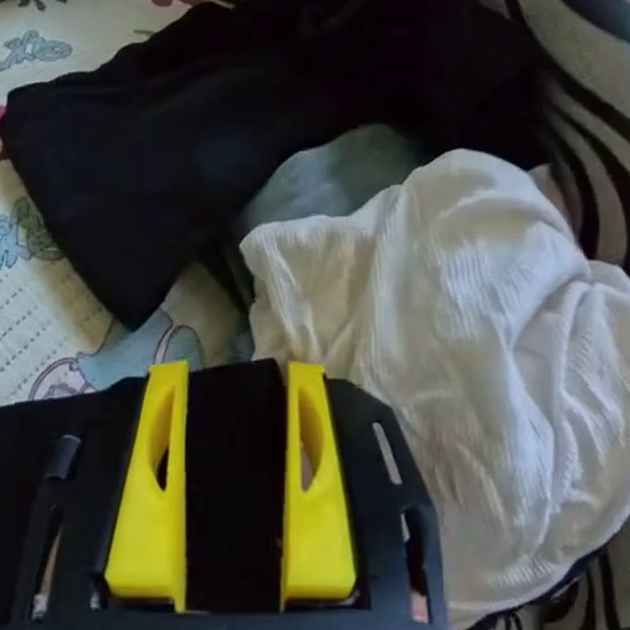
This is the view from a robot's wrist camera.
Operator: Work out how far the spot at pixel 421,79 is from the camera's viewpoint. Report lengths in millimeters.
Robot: 329 millimeters.
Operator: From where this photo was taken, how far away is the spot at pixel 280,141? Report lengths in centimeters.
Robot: 32.4 centimeters.
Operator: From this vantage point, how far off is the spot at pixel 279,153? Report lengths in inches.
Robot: 12.6 inches.
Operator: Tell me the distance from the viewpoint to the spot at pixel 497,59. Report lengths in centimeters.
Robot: 26.8 centimeters.
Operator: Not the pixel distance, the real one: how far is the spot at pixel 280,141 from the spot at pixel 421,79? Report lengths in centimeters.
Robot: 15.5 centimeters.
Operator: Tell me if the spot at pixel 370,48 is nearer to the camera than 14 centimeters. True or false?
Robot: False.
